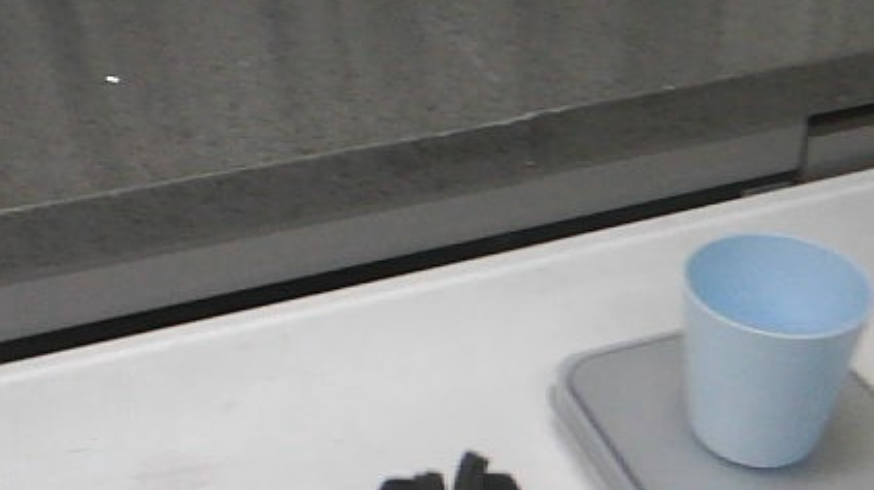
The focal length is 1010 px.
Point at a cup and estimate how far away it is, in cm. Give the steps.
Pixel: (777, 311)
Endpoints: (777, 236), (777, 466)
Span in the image = 466 - 236 = 230 px
True span ≈ 9.9 cm
Distance = focal length · true span / span in the image = 1010 · 9.9 / 230 = 43.5 cm
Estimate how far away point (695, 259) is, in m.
0.429
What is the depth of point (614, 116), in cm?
62.7
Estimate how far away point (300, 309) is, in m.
0.620
